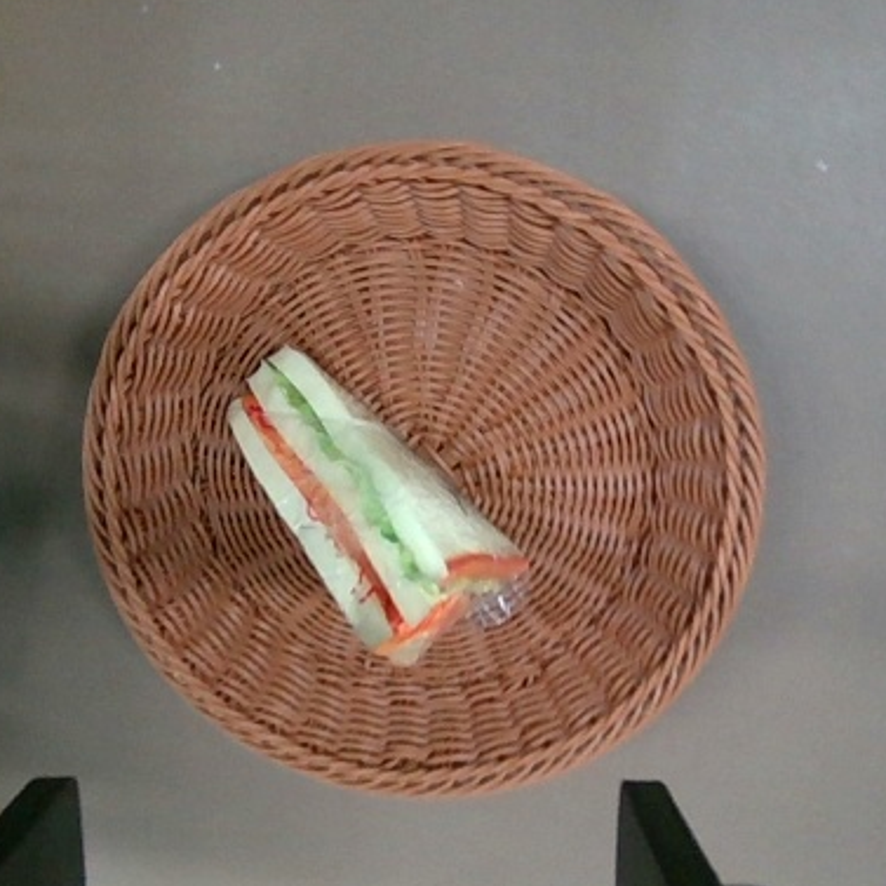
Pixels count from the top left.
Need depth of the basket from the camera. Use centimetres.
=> About 39.8 centimeters.
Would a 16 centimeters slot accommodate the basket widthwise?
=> no
